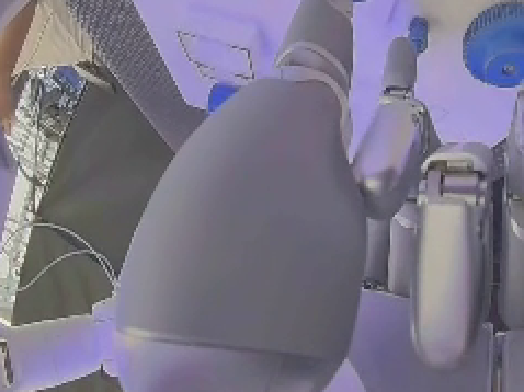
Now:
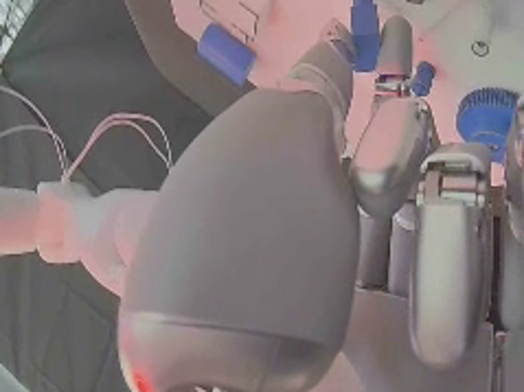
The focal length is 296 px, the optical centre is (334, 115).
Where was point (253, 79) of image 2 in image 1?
hidden
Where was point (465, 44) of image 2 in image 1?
out of view
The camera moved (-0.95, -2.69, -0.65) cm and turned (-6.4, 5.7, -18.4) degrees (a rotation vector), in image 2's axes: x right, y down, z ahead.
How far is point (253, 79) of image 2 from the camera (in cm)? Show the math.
In image 1: hidden, so can't triangulate
Depth by eye ~ 37.6 cm
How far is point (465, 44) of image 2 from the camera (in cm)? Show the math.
In image 1: out of view, so can't triangulate
Depth by eye ~ 16.1 cm
